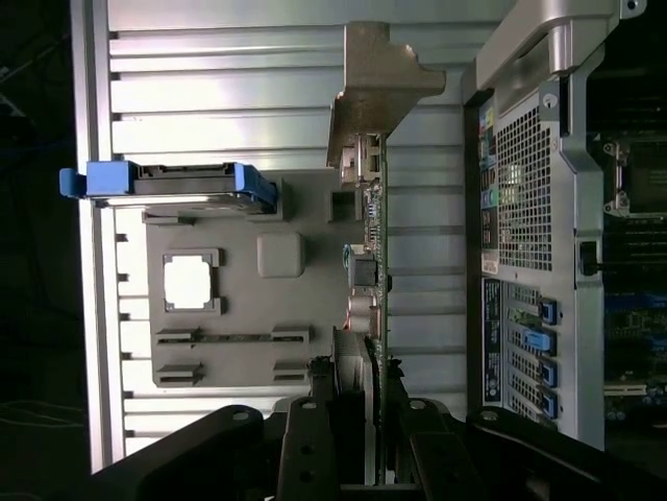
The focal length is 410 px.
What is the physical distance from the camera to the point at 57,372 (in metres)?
1.29

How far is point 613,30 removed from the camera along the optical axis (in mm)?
234

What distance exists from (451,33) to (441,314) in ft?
0.89

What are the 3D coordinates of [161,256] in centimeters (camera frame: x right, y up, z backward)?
(-16.8, -0.1, -40.0)

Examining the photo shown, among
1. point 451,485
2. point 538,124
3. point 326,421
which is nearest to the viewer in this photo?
point 451,485

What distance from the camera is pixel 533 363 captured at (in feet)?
1.08

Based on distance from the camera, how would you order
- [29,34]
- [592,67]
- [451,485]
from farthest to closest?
[29,34] → [592,67] → [451,485]

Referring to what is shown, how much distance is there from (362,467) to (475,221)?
309 millimetres

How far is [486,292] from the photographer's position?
1.275 ft

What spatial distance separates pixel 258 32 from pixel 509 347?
0.38 metres

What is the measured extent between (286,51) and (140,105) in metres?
0.15

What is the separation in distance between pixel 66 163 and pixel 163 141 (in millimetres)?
1082

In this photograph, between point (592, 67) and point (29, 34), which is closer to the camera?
point (592, 67)

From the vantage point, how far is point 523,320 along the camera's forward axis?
337 mm

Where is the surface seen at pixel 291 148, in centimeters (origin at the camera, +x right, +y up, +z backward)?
(-4.0, 10.5, -40.3)

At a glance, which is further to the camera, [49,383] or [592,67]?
[49,383]

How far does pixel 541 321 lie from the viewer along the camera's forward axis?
10.96 inches

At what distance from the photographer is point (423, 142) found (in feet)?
1.31

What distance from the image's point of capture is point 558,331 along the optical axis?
257mm

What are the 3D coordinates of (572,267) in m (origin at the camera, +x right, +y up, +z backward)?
(0.141, -0.007, -0.239)

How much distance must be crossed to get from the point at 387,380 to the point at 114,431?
0.40m

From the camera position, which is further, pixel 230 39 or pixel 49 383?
pixel 49 383

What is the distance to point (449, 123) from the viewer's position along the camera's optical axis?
39.7 centimetres
